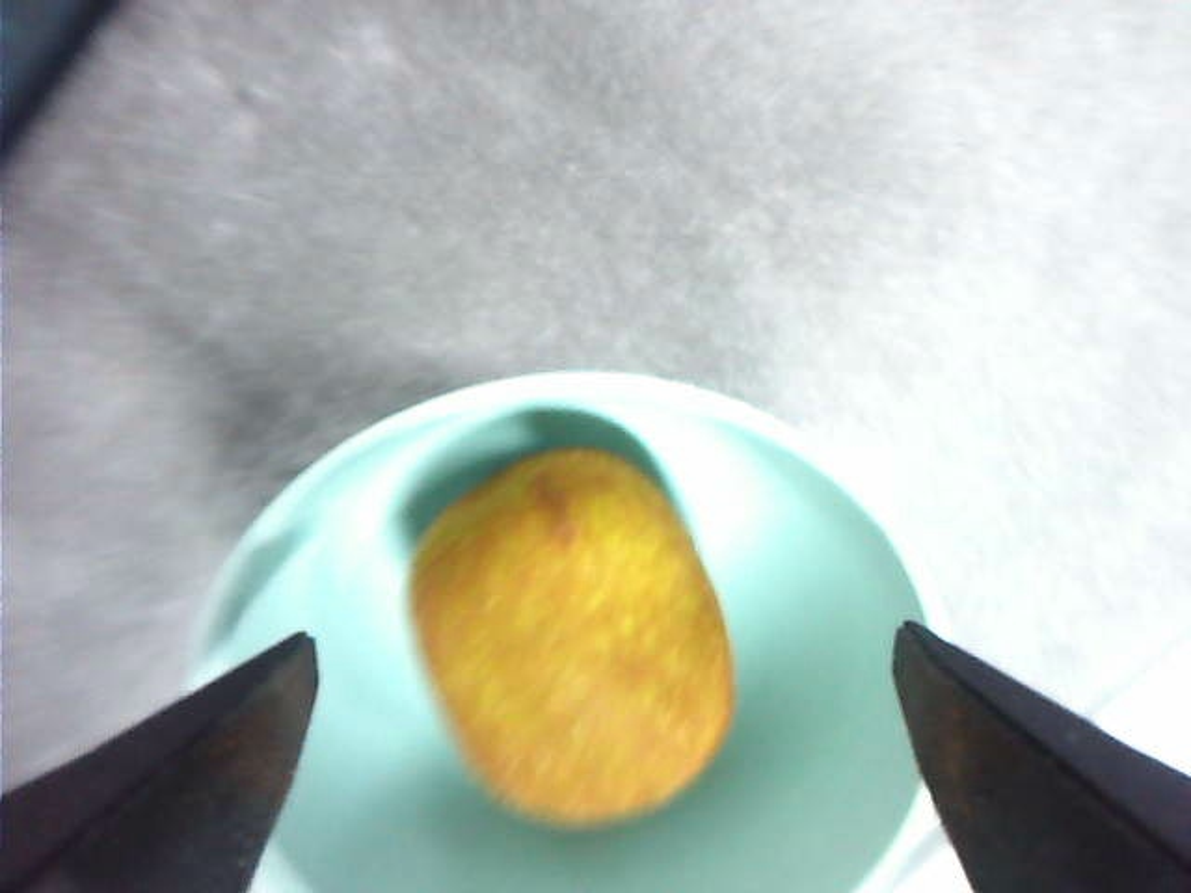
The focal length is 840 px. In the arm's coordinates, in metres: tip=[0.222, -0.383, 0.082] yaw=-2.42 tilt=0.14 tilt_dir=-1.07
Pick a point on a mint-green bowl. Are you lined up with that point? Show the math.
Mint-green bowl: pixel (801, 808)
Where the gripper would land: (612, 597)
Offset right in the picture ≈ 0.036 m
Offset up in the picture ≈ -0.045 m
Picture right, in the arm's axes = (cos(yaw), sin(yaw)) = (cos(-2.42), sin(-2.42)) = (-0.751, -0.661)
Picture up, in the arm's axes = (-sin(yaw), cos(yaw)) = (0.661, -0.751)
Move = offset right × picture right + offset up × picture up = 0.036 × (-0.751, -0.661) + (-0.045) × (0.661, -0.751) = (-0.057, 0.010) m
Goal = tip + move = (0.222, -0.383) + (-0.057, 0.010) = (0.165, -0.373) m
Length of the move = √((-0.057)² + 0.010²) = 0.058 m
Lined up (within 0.02 m)? 0.058 ≥ 0.02, so no
